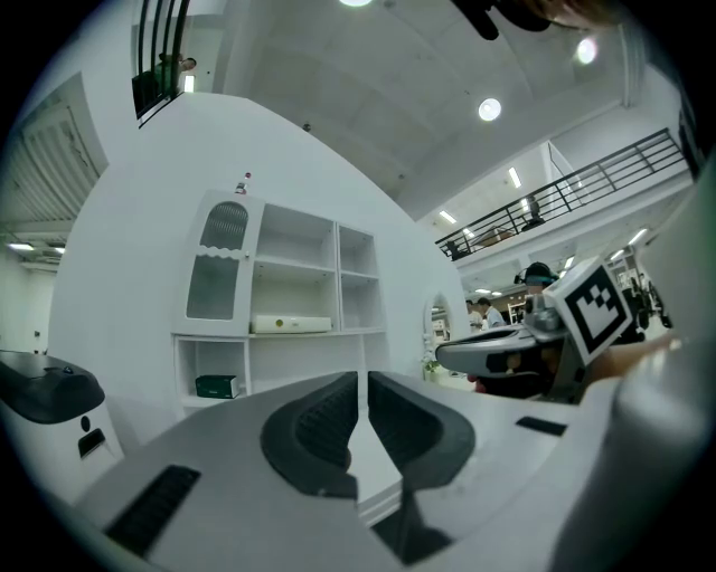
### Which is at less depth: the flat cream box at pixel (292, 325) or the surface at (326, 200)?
flat cream box at pixel (292, 325)

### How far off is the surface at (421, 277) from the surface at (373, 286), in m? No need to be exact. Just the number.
0.90

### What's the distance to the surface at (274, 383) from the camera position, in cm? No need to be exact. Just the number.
75

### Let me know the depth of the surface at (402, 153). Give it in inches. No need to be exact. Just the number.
161

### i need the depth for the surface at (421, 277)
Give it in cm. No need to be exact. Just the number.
174

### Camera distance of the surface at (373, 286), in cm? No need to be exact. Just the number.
105

